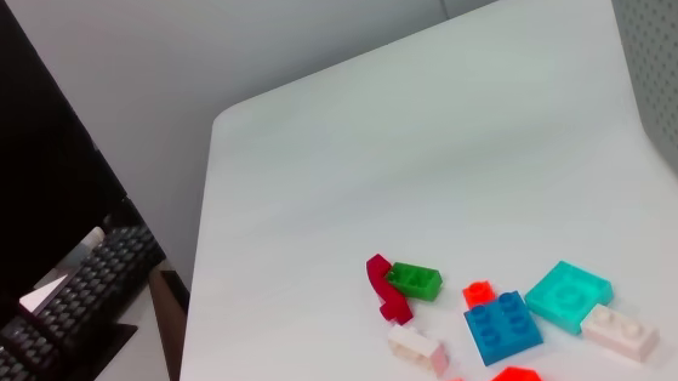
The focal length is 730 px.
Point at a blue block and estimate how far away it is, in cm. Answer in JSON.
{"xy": [502, 327], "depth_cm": 37.5}
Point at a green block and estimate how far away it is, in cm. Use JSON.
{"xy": [570, 291], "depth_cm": 38.0}
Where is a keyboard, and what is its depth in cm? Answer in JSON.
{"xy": [92, 297], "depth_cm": 87.5}
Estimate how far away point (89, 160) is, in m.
0.899
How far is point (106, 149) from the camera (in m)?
0.790
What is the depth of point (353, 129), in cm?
62.7
